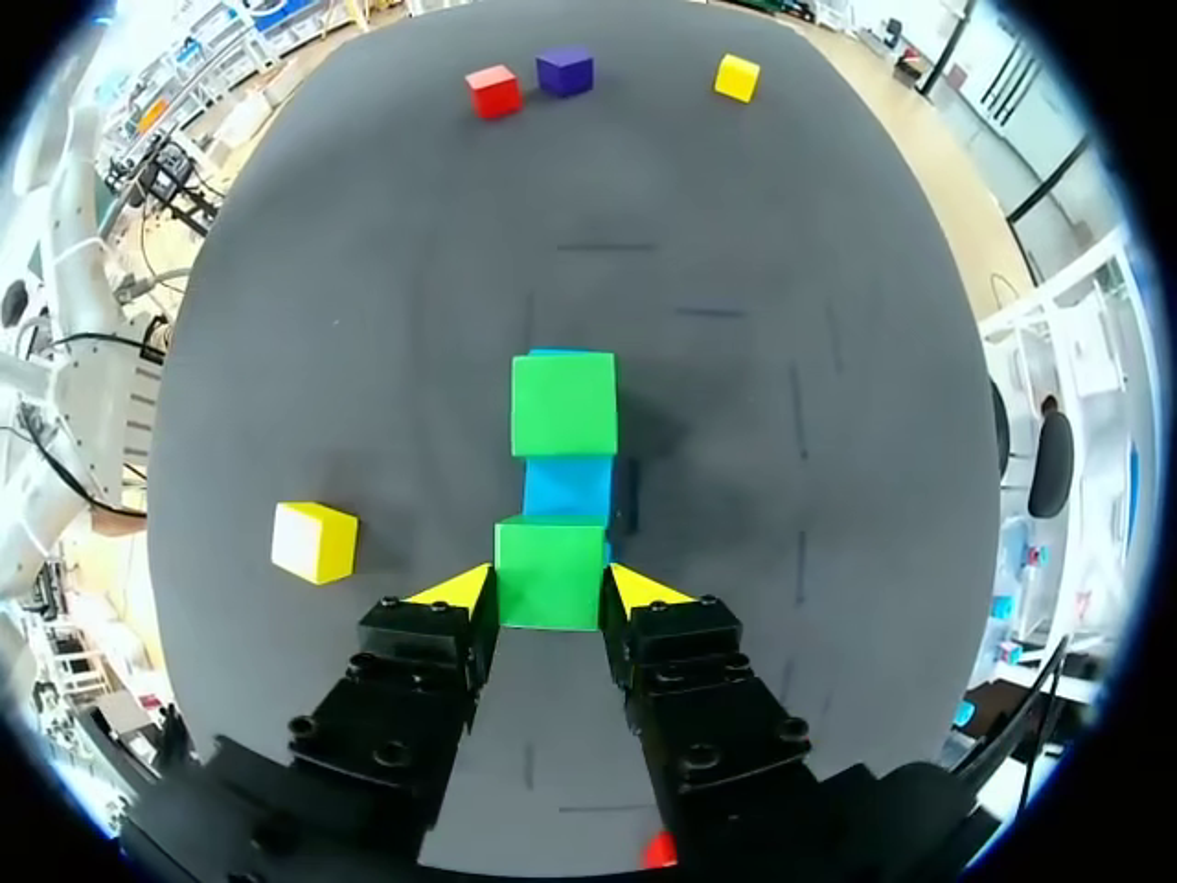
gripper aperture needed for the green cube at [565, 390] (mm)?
30mm
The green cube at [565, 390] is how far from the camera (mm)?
111mm
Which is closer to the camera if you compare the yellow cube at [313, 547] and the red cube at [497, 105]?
the yellow cube
